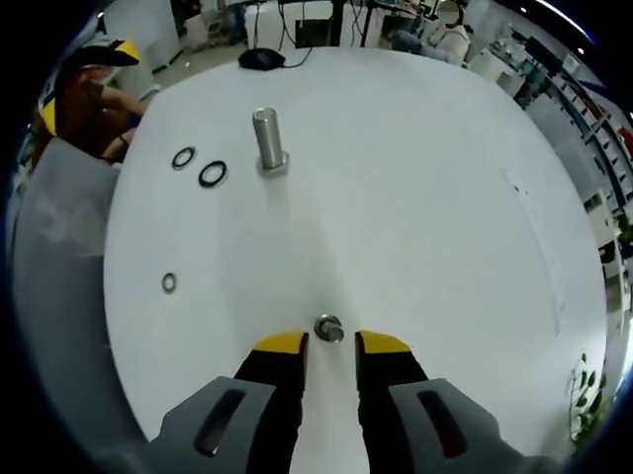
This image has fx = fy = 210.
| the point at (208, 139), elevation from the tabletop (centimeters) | 0.0 |
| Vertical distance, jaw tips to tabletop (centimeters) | 2.4 |
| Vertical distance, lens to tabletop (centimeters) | 16.2 |
